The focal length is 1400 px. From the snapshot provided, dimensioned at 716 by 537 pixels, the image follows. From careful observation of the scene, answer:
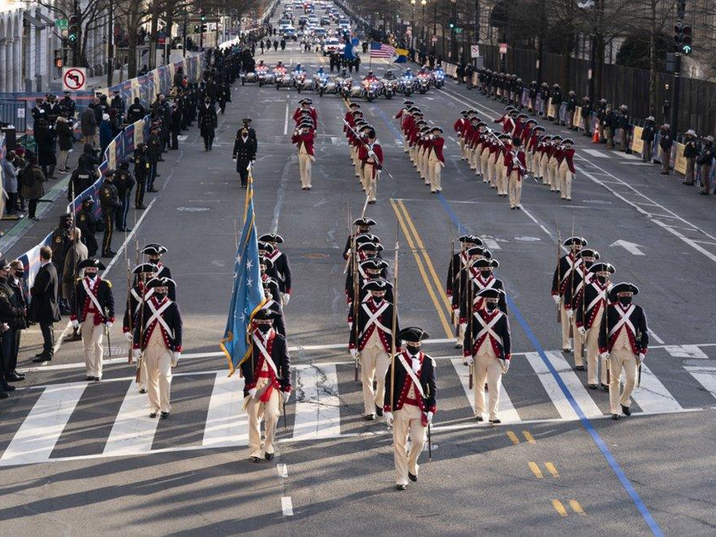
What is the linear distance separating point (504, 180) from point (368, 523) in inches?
945

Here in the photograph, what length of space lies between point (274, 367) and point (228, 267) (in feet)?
38.3

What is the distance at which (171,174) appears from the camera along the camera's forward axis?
133 ft

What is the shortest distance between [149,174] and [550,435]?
21.4 meters

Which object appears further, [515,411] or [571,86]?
[571,86]

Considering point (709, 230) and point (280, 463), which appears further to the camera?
point (709, 230)

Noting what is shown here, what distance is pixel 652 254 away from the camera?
98.1 ft

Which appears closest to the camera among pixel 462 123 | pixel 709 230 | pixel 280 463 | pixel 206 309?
pixel 280 463

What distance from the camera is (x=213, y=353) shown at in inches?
831

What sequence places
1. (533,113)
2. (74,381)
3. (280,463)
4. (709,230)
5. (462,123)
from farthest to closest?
1. (533,113)
2. (462,123)
3. (709,230)
4. (74,381)
5. (280,463)

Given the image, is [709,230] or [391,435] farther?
[709,230]

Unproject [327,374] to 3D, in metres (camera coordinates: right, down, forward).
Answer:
(-0.43, 1.50, 19.88)

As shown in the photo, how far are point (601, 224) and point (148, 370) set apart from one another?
1799 cm

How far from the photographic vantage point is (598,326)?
19203 mm

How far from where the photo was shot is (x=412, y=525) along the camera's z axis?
1390 cm

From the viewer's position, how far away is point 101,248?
1149 inches

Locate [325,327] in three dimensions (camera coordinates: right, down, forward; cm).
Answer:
(-53, 96, 2277)

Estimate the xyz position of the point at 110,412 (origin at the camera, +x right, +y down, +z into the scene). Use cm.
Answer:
(-319, 186, 1803)

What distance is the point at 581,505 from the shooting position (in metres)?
14.5

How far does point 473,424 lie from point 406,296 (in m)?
7.65

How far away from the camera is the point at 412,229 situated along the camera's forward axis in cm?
3172

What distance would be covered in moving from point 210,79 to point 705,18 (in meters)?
21.4

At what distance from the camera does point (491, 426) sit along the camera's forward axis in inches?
690
